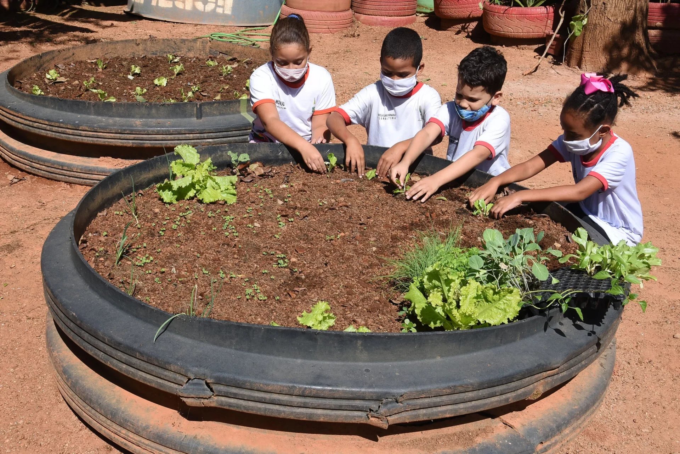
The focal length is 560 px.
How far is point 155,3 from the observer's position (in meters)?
10.3

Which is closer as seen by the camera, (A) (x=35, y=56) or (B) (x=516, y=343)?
(B) (x=516, y=343)

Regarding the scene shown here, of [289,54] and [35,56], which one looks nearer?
[289,54]

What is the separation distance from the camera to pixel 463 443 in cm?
203

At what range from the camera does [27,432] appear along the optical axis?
97.2 inches

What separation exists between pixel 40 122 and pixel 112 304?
9.63 feet

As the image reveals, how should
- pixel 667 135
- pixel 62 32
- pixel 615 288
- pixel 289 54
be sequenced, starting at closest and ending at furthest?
pixel 615 288, pixel 289 54, pixel 667 135, pixel 62 32

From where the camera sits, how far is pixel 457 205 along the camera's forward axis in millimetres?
3193

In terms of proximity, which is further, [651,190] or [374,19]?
[374,19]

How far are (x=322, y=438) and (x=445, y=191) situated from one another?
1794mm

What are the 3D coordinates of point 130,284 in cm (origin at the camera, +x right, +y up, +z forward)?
(-92, -25, 246)

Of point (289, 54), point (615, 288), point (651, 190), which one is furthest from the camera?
point (651, 190)

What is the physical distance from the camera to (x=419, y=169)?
137 inches

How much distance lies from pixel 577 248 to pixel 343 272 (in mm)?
1187

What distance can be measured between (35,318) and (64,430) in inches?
37.3

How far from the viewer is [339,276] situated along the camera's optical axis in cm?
259

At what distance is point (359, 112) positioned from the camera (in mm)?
3912

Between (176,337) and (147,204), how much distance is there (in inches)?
50.5

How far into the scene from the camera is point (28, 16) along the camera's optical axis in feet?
33.7

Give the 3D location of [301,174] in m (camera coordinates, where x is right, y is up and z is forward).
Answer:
(-0.24, 0.32, 3.46)

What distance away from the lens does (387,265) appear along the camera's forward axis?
8.78 feet

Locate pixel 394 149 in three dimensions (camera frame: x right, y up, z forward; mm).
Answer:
(332, 468, 3406)

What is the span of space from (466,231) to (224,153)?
152 centimetres
